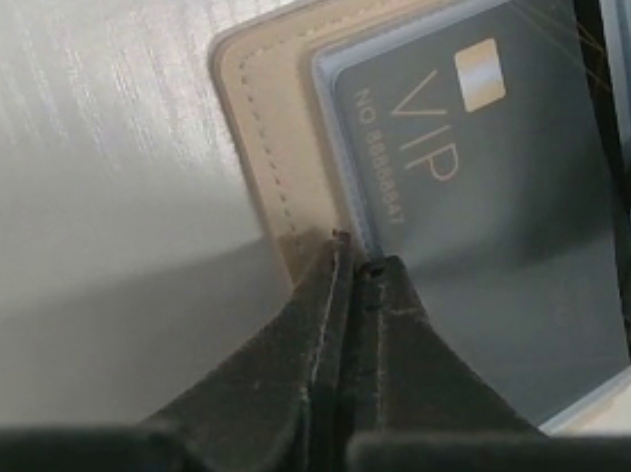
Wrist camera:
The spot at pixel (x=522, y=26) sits 14.8 cm from the camera.
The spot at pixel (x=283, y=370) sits 9.6 cm from the camera.
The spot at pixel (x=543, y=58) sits 15.1 cm from the camera.
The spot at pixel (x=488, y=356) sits 16.8 cm from the camera.
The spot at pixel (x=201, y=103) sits 13.5 cm from the camera.
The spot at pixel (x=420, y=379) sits 9.1 cm from the camera.
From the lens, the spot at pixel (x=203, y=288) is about 14.5 cm away.
